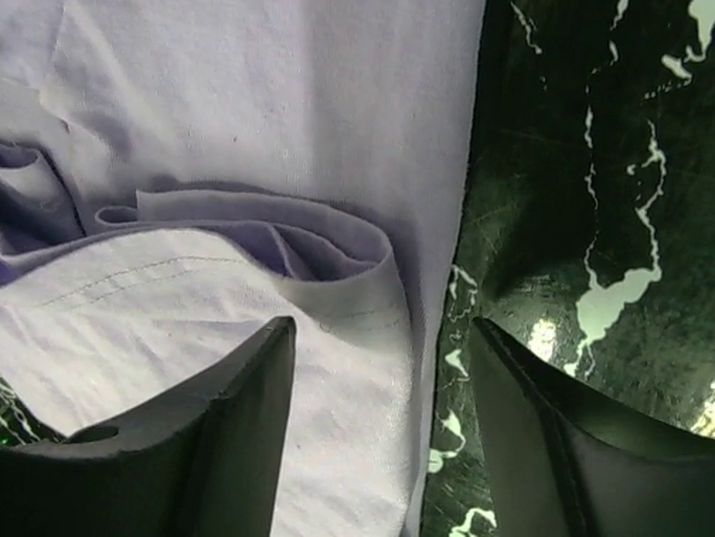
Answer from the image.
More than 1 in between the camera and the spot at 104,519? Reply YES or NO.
YES.
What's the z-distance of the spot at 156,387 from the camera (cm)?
~23.1 cm.
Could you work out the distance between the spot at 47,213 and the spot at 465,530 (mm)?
~208 mm.
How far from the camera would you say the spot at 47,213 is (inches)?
~7.5 in.
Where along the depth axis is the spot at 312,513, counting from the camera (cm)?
~24.4 cm.
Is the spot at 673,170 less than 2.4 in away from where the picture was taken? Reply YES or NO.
NO.
